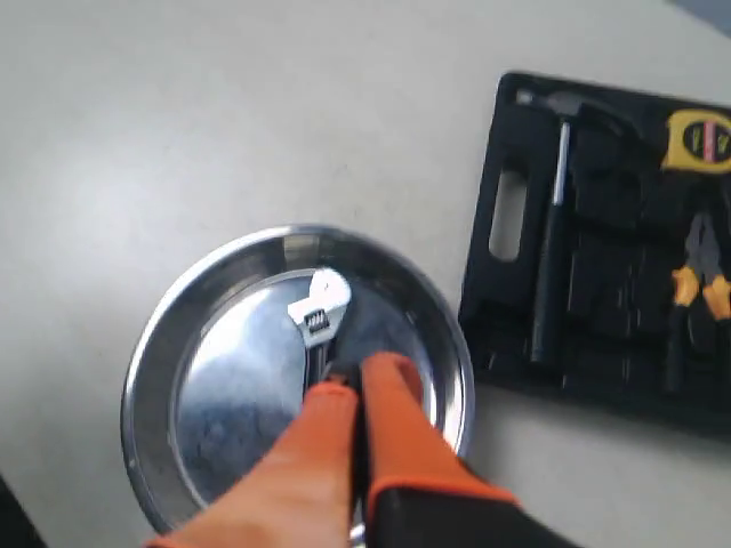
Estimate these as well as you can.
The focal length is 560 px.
The depth of the surface at x=588, y=35 minus the depth of the surface at x=478, y=349 comes out to 0.164 m.
The wrench seen at x=319, y=317 appears at a camera distance of 0.424 m.
The distance from the camera to the case seen at x=487, y=308 is 0.421 m.
The distance from the yellow tape measure seen at x=699, y=138 to the hammer seen at x=553, y=227 is 0.155 m.
Weighing the surface at x=107, y=158 against the bowl seen at x=143, y=354 for camera distance, the nearer is the bowl seen at x=143, y=354.
